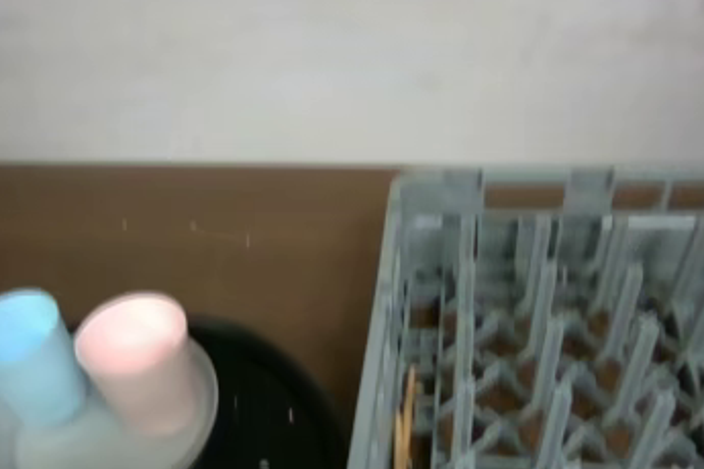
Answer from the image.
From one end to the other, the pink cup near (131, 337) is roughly 10.2 centimetres.
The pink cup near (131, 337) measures 6.7 centimetres across.
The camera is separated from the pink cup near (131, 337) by 46.7 centimetres.
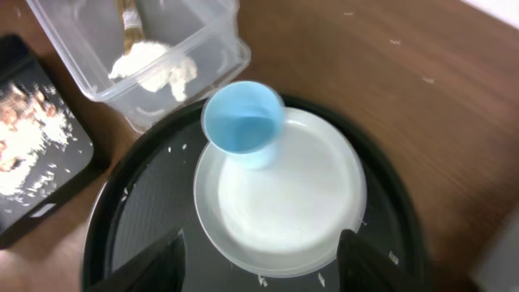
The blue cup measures 7.8 centimetres across.
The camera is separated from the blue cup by 29.1 centimetres.
